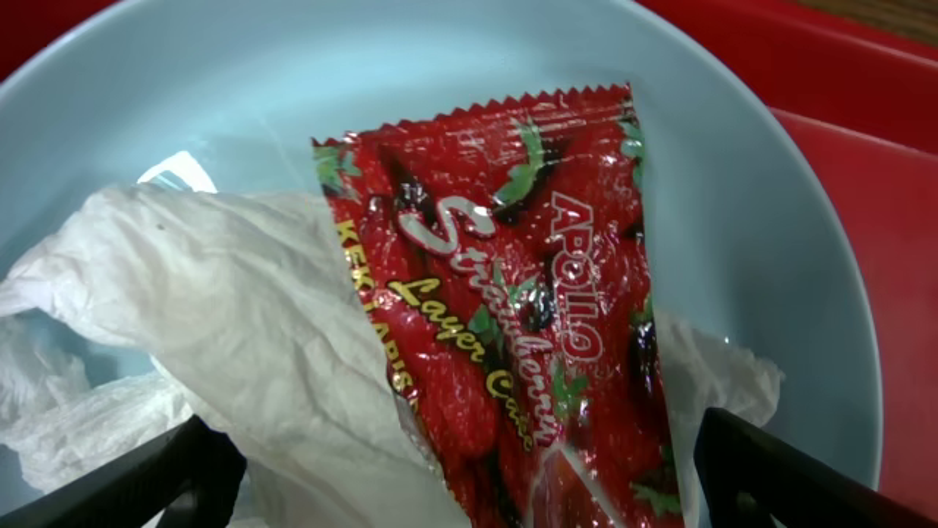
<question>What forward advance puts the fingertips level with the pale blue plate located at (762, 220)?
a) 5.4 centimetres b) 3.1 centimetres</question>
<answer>b</answer>
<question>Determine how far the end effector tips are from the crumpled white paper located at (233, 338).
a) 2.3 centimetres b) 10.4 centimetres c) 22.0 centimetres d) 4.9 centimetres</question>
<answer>d</answer>
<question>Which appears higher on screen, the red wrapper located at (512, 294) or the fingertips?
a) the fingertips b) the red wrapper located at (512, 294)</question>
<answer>b</answer>
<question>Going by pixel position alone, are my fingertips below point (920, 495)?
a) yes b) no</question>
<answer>b</answer>
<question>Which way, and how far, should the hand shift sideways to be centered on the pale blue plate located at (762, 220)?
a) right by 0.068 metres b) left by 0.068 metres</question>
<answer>a</answer>
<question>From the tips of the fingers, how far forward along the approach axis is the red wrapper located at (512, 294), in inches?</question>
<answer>0.6 inches</answer>
